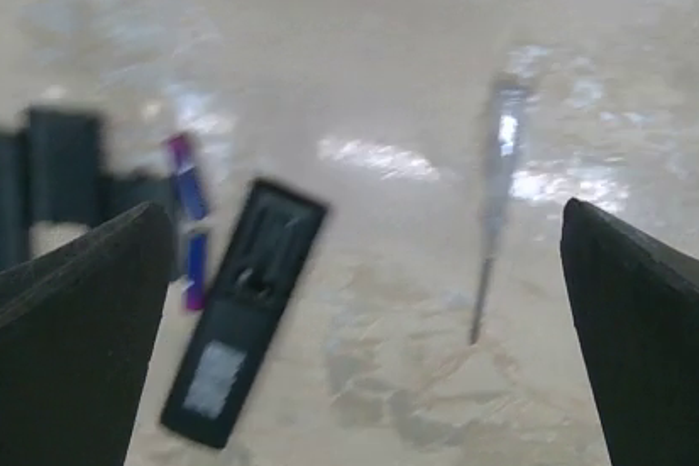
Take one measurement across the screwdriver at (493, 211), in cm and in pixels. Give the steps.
Actual size ≈ 13.7 cm
Endpoints: (476, 342), (512, 76)
Size in the image = √((512 − 476)² + (342 − 76)²) = 268 px
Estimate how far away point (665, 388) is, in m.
0.096
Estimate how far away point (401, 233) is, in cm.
32.9
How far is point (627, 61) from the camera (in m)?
0.300
